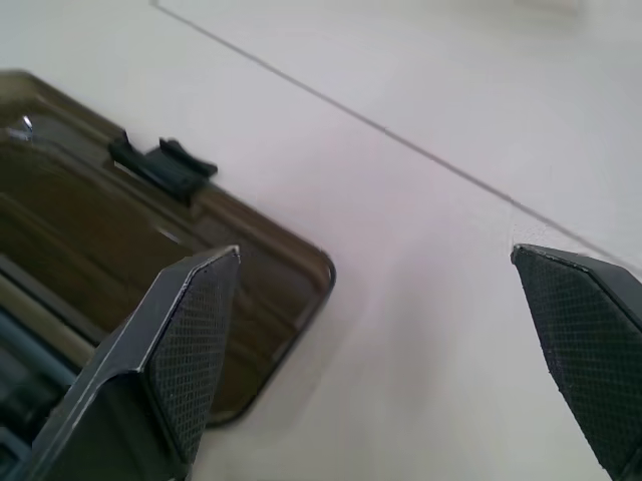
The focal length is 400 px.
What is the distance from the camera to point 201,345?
0.244ft

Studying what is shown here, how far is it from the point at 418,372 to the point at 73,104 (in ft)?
0.722

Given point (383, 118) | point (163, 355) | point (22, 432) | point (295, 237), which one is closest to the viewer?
point (163, 355)

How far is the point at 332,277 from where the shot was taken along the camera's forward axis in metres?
0.172

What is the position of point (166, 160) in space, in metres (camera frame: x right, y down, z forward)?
(-0.075, -0.040, 0.197)

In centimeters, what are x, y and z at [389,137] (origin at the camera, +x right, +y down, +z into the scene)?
(4.5, -6.3, 24.3)

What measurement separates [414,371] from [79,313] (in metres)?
0.128

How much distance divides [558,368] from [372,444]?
0.229 ft

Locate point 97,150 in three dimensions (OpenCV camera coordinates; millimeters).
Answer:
(-108, -45, 195)

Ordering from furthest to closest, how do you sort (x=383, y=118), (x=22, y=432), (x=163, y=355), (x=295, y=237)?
1. (x=383, y=118)
2. (x=295, y=237)
3. (x=22, y=432)
4. (x=163, y=355)

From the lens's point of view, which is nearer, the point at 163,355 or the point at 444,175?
the point at 163,355

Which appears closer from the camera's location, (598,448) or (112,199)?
(598,448)

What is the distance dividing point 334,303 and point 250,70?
17.9cm

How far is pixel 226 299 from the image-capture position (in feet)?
0.299

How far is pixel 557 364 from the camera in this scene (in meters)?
0.082

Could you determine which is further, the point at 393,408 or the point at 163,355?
the point at 393,408

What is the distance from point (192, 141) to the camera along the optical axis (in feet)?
0.706

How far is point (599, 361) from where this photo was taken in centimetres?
6.8

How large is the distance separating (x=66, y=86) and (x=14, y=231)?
0.111m

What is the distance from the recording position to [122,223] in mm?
174

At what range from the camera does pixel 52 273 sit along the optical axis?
15.5 cm

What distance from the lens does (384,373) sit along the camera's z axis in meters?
0.150

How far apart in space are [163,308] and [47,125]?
189mm
